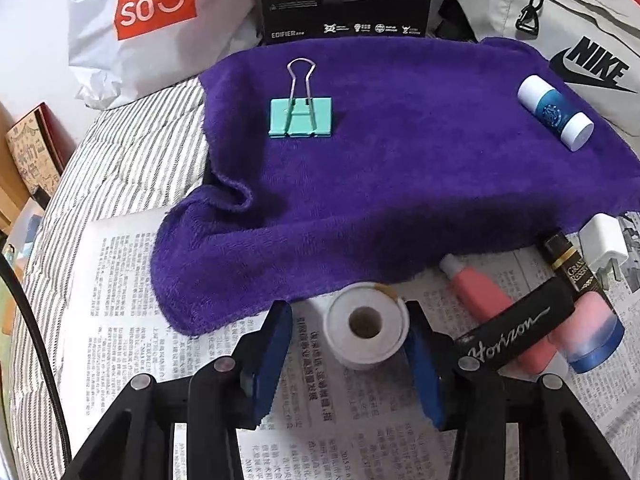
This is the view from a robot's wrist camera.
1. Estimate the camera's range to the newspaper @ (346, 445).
3.7 in.
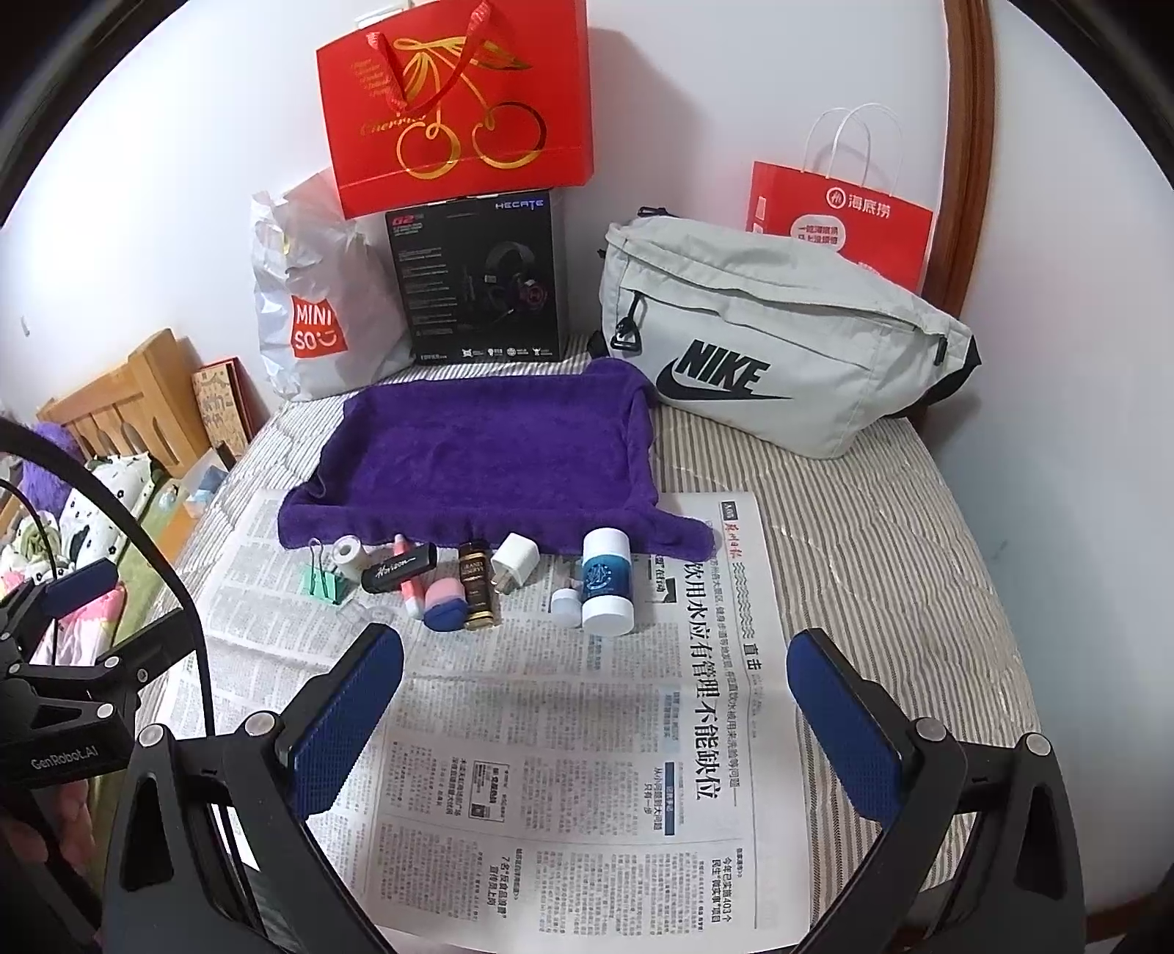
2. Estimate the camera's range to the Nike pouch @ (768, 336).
15.5 in.
